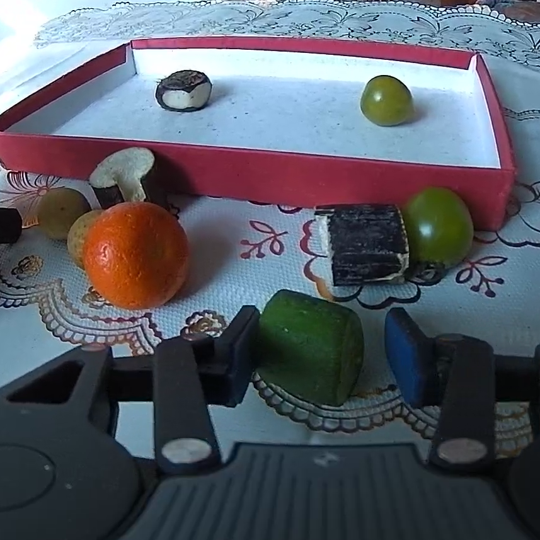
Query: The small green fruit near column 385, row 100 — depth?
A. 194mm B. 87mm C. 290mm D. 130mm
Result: C.
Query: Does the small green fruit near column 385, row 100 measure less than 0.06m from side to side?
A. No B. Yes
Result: B.
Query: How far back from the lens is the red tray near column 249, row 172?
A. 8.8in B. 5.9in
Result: A.
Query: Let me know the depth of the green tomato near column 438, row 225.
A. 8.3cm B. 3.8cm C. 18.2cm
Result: C.
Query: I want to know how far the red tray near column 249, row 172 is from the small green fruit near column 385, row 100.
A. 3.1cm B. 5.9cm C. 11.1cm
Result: C.
